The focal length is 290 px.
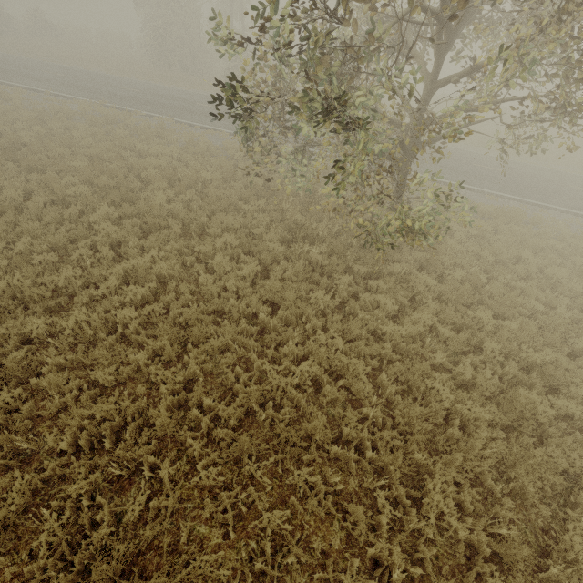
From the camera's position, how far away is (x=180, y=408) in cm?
519

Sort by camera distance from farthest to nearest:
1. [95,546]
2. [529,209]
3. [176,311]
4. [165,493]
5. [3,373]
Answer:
1. [529,209]
2. [176,311]
3. [3,373]
4. [165,493]
5. [95,546]

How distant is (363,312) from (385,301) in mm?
676

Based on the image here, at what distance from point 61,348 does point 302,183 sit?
21.9 feet

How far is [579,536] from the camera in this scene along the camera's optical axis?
4.34 metres

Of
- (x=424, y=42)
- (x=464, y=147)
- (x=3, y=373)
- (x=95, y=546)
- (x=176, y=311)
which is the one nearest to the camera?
(x=95, y=546)

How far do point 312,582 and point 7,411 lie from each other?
17.3 feet

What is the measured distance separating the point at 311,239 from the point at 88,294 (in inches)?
234

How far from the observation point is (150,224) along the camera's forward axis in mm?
8312

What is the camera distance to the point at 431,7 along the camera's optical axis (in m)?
5.77

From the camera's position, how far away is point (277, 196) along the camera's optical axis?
11094 millimetres

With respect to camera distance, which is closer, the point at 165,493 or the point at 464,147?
the point at 165,493

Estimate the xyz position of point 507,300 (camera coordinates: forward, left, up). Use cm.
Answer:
(773, -574, -23)

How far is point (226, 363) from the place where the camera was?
587cm

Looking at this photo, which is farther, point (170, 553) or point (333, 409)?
point (333, 409)

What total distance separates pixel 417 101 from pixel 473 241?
789 cm

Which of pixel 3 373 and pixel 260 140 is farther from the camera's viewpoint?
pixel 260 140

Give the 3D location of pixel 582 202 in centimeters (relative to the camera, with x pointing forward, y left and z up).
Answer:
(1451, -1449, 442)

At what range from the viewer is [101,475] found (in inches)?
171

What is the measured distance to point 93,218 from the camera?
8555 millimetres

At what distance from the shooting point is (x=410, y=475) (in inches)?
192

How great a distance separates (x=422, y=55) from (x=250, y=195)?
6.49m

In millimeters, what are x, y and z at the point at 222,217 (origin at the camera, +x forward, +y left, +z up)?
(9039, 2133, 2302)
